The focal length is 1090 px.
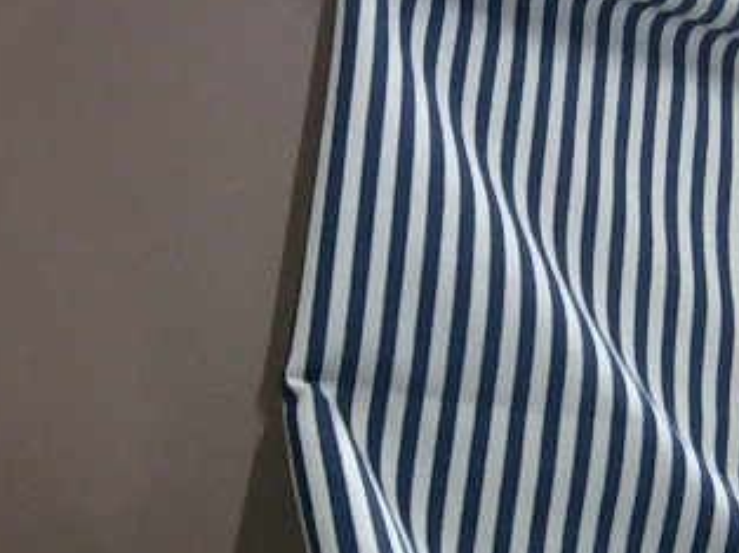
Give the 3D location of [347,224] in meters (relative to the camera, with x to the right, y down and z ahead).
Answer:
(-0.004, -0.010, 0.207)

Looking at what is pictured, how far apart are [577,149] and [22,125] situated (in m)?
0.107

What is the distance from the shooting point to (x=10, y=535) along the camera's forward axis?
0.592 ft

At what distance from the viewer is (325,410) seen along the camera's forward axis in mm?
197

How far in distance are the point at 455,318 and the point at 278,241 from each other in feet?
0.117

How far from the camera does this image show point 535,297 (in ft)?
0.678

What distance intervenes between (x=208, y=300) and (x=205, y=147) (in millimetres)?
29

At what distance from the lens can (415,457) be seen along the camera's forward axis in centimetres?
20.1

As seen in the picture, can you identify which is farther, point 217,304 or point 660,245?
point 660,245

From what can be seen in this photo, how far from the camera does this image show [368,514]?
0.186 meters

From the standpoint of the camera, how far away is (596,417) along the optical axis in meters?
0.207

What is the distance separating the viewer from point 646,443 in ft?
0.685

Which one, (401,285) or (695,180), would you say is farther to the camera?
(695,180)

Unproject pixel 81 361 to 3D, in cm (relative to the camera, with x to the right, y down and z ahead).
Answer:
(-4.9, 1.5, 19.0)

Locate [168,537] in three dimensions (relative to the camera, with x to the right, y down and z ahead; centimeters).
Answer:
(-3.4, 4.5, 18.7)

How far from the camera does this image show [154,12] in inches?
8.17

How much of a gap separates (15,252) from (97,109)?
3.0 cm

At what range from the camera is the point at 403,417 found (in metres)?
0.202

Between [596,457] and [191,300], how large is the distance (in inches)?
3.21

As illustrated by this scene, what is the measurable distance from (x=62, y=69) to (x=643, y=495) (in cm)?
13.3

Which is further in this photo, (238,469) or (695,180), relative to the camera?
(695,180)
